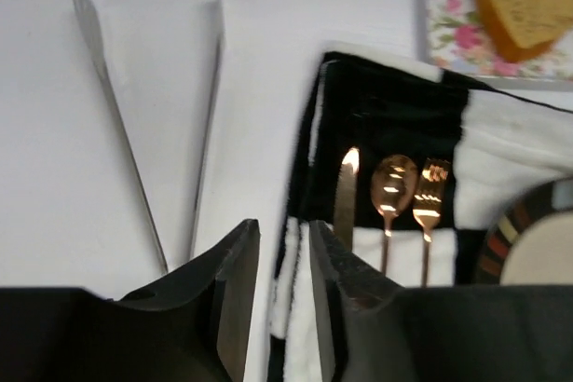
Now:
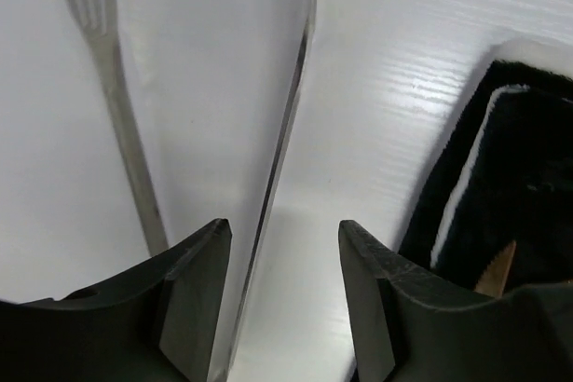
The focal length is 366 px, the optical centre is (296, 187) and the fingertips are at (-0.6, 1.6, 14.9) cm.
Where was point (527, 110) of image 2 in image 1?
[343, 71]
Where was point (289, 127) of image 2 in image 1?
[215, 101]
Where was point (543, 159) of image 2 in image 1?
[358, 97]
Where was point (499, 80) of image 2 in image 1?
[326, 59]
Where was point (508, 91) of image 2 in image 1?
[331, 63]
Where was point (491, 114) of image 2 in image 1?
[325, 74]
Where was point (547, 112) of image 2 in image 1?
[353, 71]
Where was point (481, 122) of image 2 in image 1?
[320, 79]
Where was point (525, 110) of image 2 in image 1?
[342, 71]
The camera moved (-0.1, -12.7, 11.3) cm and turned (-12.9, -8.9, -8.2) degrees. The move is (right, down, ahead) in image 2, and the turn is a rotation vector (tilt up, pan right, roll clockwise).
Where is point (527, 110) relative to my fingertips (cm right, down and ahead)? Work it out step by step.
Same point in image 1: (343, 71)
Lens distortion: small
Corrected for the turn = (343, 71) rotated by (12.9, 8.9, 8.2) degrees = (436, -21)
Shift in y = -21 − 110 = -131 px
Pixels from centre = -21 − 187 = -208 px
Depth = (focal length × move down − pixels from centre × move ahead) ÷ shift = (366 × (-12.7) − (-208) × 11.3) ÷ (-131) = (-4648.2 − (-2350.4)) ÷ (-131) = -2297.8 ÷ (-131) = 17.5 cm
Right of the camera ≈ 11.2 cm
Down from the camera ≈ -3.8 cm
Offset = (right, down, depth) − fingertips = (11.2, -3.8, 17.5) − (-0.6, 1.6, 14.9) = (11.8, -5.4, 2.6) cm
Would closing now pinch that exact spot? no
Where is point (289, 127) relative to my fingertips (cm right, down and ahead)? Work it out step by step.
Same point in image 1: (215, 101)
Lens distortion: small
Corrected for the turn = (215, 101) rotated by (12.9, 8.9, 8.2) degrees = (289, 3)
Shift in y = 3 − 127 = -124 px
Pixels from centre = 3 − 187 = -184 px
Depth = (focal length × move down − pixels from centre × move ahead) ÷ shift = (366 × (-12.7) − (-184) × 11.3) ÷ (-124) = (-4648.2 − (-2079.2)) ÷ (-124) = -2569 ÷ (-124) = 20.7 cm
Right of the camera = (x − centre x) × depth ÷ focal length = (289 − 296) × 20.7 ÷ 366 = -0.4 cm
Down from the camera = (y − centre y) × depth ÷ focal length = (127 − 187) × 20.7 ÷ 366 = -3.4 cm
Offset = (right, down, depth) − fingertips = (-0.4, -3.4, 20.7) − (-0.6, 1.6, 14.9) = (0.2, -5.0, 5.8) cm
Would closing now pinch that exact spot? no
